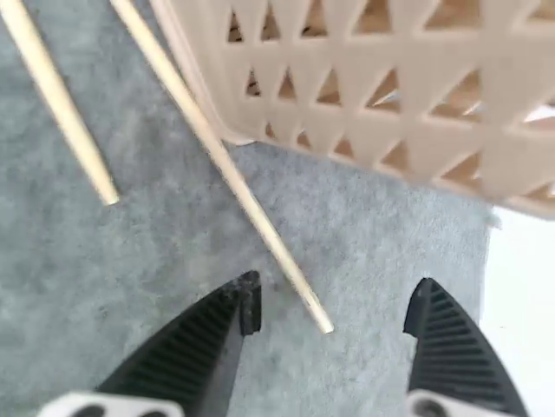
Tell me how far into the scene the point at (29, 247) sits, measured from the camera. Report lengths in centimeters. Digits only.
11.4
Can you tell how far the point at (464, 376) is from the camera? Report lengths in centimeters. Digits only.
8.4
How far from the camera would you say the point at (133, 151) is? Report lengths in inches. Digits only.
5.1
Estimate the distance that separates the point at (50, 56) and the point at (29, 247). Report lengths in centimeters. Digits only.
5.3
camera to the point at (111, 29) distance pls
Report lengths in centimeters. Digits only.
11.5
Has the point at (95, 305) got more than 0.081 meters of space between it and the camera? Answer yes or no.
Yes.
